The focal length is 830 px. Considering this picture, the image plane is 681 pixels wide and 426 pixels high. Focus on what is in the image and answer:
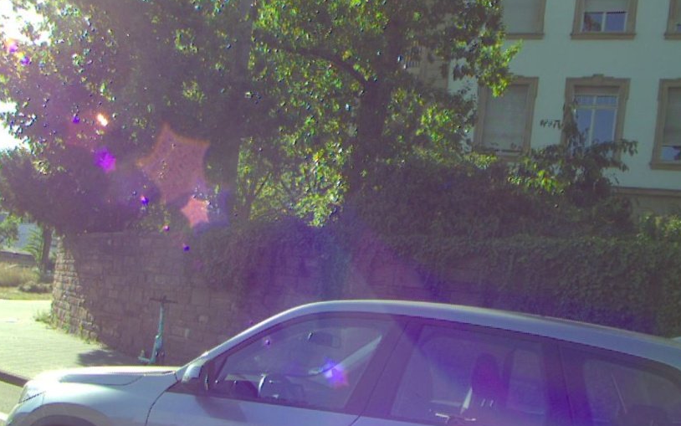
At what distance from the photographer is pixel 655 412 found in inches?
142

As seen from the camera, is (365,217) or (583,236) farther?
(365,217)

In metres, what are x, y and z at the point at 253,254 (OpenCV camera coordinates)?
(-1.42, 0.64, 13.19)

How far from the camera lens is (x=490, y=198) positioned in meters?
11.7

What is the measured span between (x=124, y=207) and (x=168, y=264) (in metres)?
5.66

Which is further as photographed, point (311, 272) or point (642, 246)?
point (311, 272)

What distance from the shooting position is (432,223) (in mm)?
11716

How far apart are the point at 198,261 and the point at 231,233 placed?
3.46ft

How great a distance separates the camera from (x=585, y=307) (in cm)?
999

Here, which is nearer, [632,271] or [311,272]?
[632,271]

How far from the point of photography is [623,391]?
4325mm

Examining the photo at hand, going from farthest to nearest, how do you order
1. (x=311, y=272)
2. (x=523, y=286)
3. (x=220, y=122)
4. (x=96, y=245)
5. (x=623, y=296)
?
(x=96, y=245)
(x=220, y=122)
(x=311, y=272)
(x=523, y=286)
(x=623, y=296)

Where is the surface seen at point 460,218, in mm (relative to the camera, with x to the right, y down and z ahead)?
(1583, 91, 11617)

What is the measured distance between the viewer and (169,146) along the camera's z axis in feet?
54.2

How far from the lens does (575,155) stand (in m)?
13.6

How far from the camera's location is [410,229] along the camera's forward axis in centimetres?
1179

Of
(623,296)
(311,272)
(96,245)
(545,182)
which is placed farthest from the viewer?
(96,245)

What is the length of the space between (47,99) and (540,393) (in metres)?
18.6

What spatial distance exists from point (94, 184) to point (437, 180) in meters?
10.1

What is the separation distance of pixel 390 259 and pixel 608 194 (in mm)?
4520

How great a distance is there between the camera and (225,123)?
14.6m

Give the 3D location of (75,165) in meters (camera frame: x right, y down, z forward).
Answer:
(-5.97, -1.06, 18.19)

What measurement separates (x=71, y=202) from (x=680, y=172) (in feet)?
69.2
